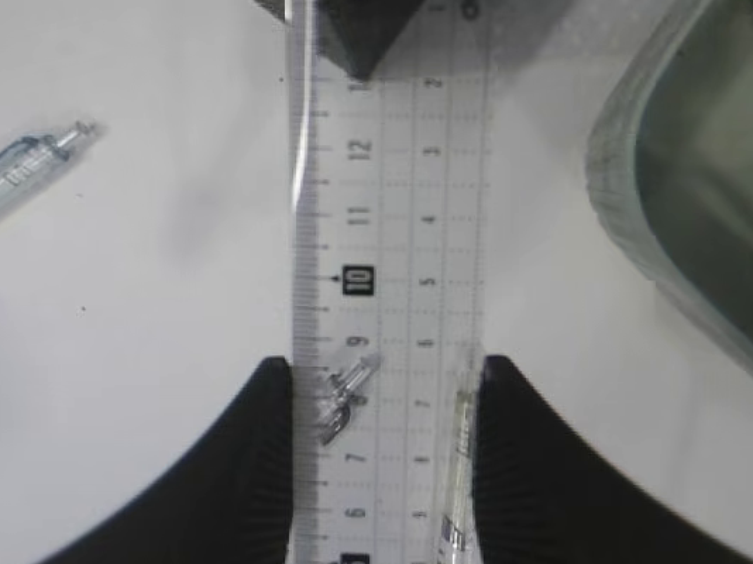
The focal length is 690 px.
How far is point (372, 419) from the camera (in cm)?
11.7
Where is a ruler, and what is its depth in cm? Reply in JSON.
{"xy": [389, 151], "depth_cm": 10.9}
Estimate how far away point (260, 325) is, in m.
0.246
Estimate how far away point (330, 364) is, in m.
0.115
